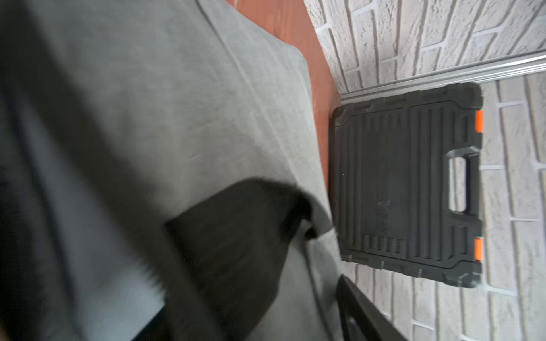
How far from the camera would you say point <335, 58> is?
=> Its depth is about 0.508m.
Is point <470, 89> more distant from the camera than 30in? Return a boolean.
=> False
